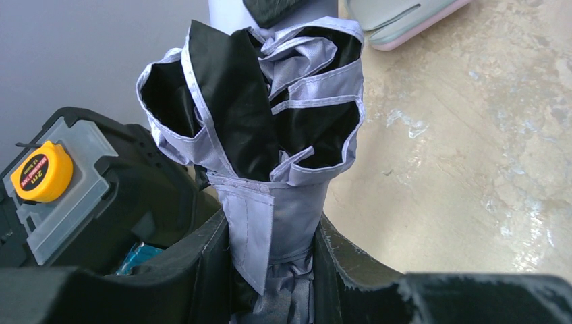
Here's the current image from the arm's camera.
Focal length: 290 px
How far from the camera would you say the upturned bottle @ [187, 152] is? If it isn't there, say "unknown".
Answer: unknown
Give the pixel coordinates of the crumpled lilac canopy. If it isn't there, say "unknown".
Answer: [270, 115]
